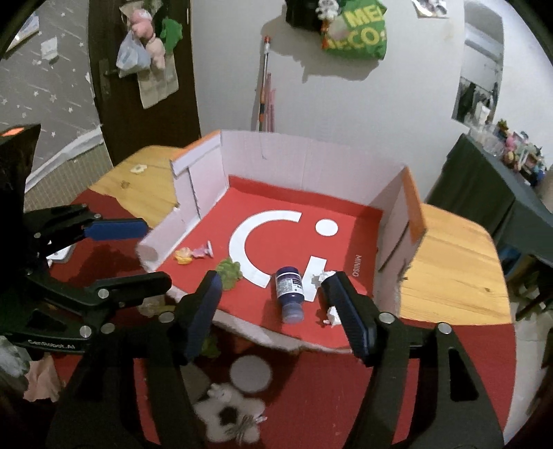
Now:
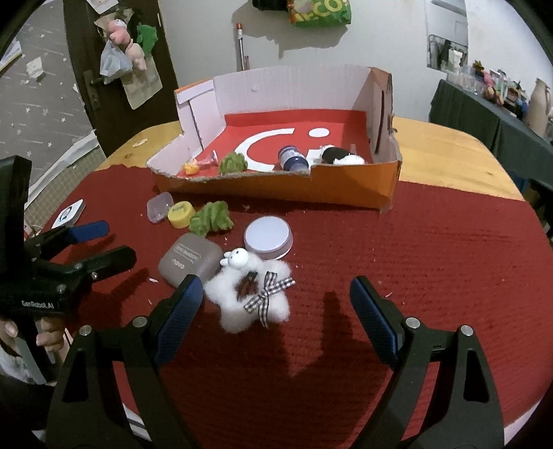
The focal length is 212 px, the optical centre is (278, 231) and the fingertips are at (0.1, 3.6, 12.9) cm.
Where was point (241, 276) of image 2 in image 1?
[224, 407]
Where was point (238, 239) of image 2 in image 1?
[225, 374]
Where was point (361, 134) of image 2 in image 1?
[371, 237]
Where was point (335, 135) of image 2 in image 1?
[343, 235]
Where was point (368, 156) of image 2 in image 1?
[370, 276]
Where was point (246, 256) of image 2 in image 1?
[231, 392]
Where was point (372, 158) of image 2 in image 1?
[373, 281]
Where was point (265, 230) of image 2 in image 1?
[250, 372]
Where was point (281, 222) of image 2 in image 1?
[265, 367]
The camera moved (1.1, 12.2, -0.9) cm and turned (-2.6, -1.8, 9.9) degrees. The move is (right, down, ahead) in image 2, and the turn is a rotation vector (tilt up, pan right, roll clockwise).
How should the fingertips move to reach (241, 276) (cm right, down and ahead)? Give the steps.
Match in image 1: (224, 407)
Lens distortion: too large to triangulate
Depth by eye ≈ 14.9 cm
Right of the camera = (x − centre x) × depth ÷ focal length = (241 − 278) × 14.9 ÷ 212 = -2.6 cm
Down from the camera = (y − centre y) × depth ÷ focal length = (276 − 231) × 14.9 ÷ 212 = 3.2 cm
From the fingertips = (right, down, depth) − fingertips = (-2.6, 3.2, 14.9) − (0.1, 3.6, 12.9) = (-2.7, -0.4, 2.0) cm
Would the fingertips close on that exact spot? no
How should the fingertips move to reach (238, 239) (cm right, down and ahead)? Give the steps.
Match in image 1: (225, 374)
Lens distortion: too large to triangulate
Depth by eye ≈ 18.4 cm
Right of the camera = (x − centre x) × depth ÷ focal length = (238 − 278) × 18.4 ÷ 212 = -3.5 cm
Down from the camera = (y − centre y) × depth ÷ focal length = (239 − 231) × 18.4 ÷ 212 = 0.7 cm
From the fingertips = (right, down, depth) − fingertips = (-3.5, 0.7, 18.4) − (0.1, 3.6, 12.9) = (-3.6, -2.9, 5.5) cm
Would the fingertips close on that exact spot? no
